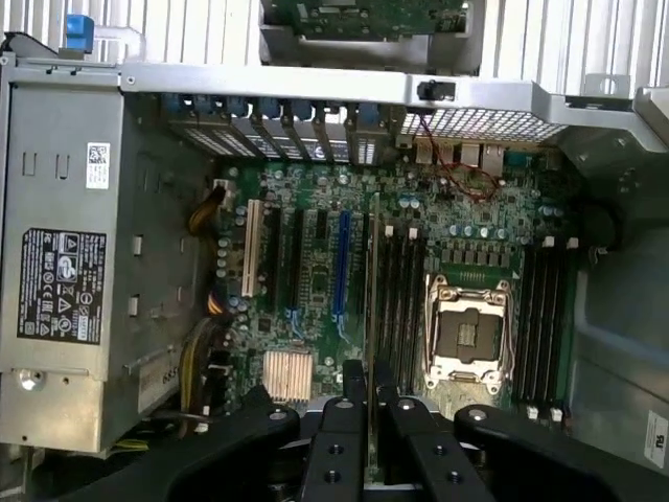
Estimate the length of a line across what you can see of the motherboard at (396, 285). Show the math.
Real size ≈ 31.4 cm
Edge pixels: (211, 293), (573, 279)
Size in pixels = √((573 - 211)² + (293 - 279)²) = 362 px
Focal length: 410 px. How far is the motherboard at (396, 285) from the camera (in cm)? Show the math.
Distance from the camera = focal length × real size / size in pixels = 410 × 31.4 / 362 = 35.6 cm
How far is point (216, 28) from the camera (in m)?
0.390
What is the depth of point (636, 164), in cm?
25.6
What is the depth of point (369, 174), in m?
0.368
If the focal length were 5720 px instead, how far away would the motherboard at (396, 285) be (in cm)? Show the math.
Distance from the camera = focal length × real size / size in pixels = 5720 × 31.4 / 362 = 496.2 cm
